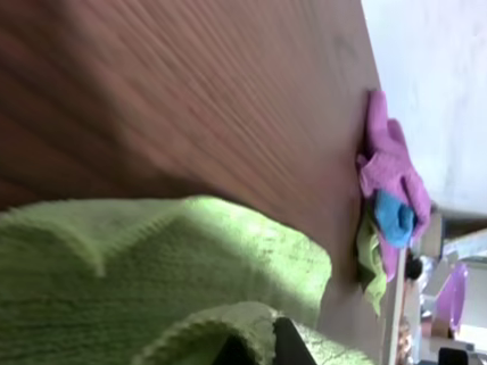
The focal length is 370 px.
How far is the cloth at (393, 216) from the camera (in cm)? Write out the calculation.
Actual size ≈ 5.3 cm
Edge pixels: (384, 236), (401, 202)
Size in the image = sqrt((401 - 384)^2 + (236 - 202)^2) = 38 px
Depth = focal length * actual size / size in the image = 370 * 5.3 / 38 = 51.6 cm
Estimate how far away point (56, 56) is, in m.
0.104
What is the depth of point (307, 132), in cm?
30.3
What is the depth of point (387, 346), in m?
1.051
